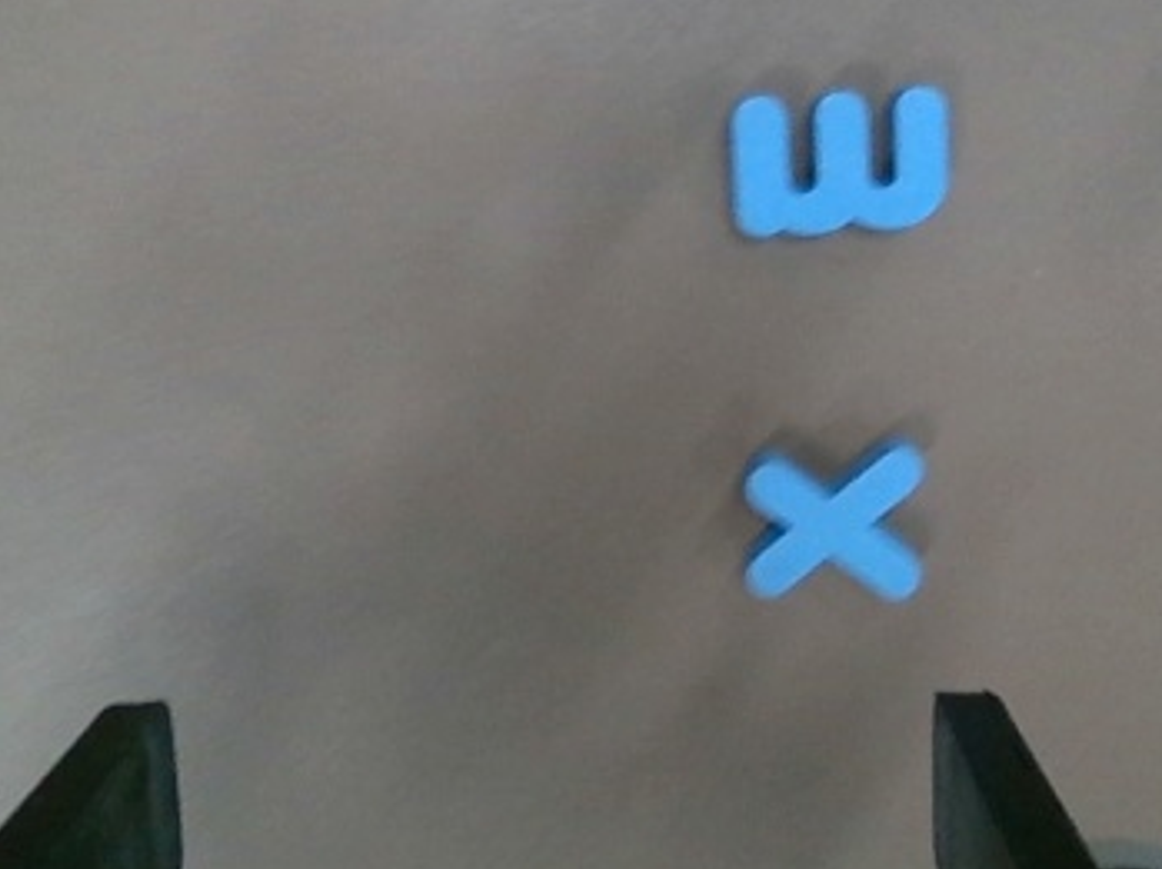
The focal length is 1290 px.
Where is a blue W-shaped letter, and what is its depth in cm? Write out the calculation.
Location: (847, 194)
Edge pixels: (734, 168), (947, 157)
Apparent size = √((947 − 734)² + (168 − 157)²) = 213 px
Physical size ≈ 3.7 cm
Distance = focal length × physical size ÷ apparent size = 1290 × 3.7 ÷ 213 = 22.4 cm
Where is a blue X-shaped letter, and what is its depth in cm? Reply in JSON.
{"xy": [824, 524], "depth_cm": 23.2}
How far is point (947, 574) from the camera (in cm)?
24.2
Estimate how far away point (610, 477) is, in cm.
23.5
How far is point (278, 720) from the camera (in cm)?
24.1
